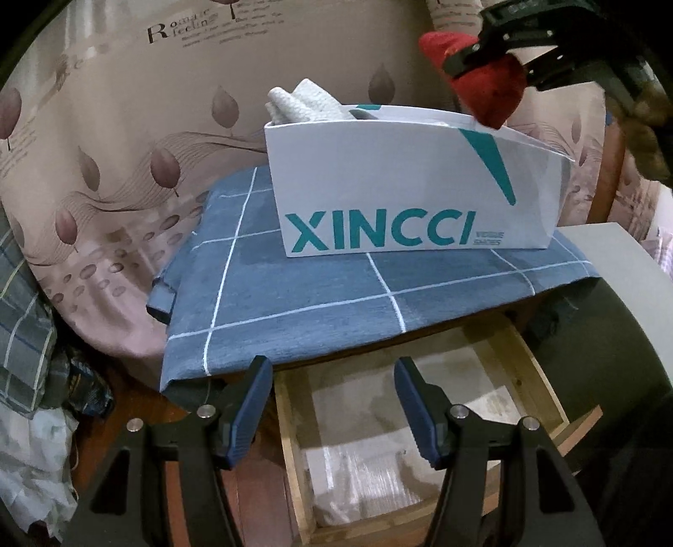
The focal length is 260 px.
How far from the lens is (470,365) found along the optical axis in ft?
1.195

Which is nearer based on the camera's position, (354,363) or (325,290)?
(325,290)

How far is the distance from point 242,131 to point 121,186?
0.821 ft

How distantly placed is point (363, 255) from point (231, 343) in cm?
12.8

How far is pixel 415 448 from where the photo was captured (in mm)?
286

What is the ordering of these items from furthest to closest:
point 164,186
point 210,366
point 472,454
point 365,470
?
point 164,186, point 365,470, point 210,366, point 472,454

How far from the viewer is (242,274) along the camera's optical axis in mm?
211

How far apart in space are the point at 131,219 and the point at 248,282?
36.9 cm

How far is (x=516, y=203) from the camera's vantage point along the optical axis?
0.587 feet

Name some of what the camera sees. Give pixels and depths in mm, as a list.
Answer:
- blue checked cloth (320,303): 175 mm
- pulled-out wooden drawer (290,438): 257 mm
- white XINCCI box (412,185): 176 mm

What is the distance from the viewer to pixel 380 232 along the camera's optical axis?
207 millimetres

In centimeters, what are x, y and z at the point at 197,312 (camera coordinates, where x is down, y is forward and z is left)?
(1.7, 18.1, 10.4)

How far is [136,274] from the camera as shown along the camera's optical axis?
0.423 m

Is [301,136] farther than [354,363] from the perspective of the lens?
No

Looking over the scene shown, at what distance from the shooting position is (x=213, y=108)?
0.348 m

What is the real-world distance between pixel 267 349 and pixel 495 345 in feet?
1.276

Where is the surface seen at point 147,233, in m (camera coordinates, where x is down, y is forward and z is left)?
(-0.109, 0.396, 0.356)

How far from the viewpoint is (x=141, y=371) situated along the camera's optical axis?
0.502 m
